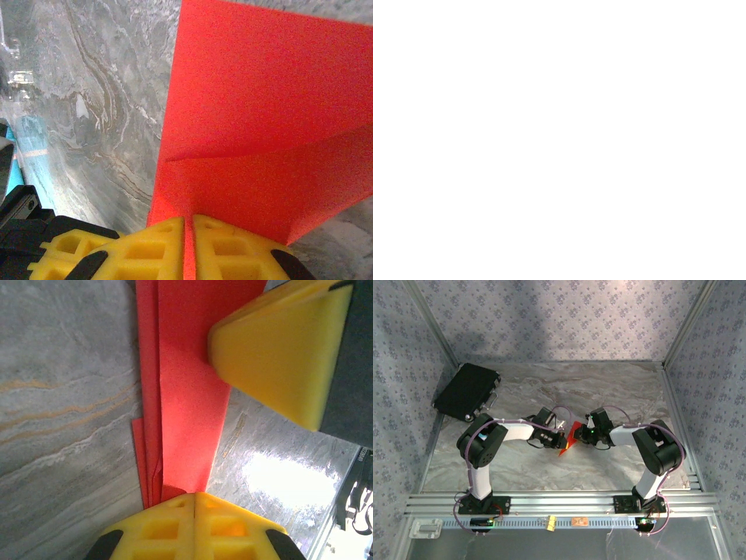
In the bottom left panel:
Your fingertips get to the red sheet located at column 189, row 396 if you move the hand 0.1 inches to the left, 1.8 inches up and 0.3 inches forward.
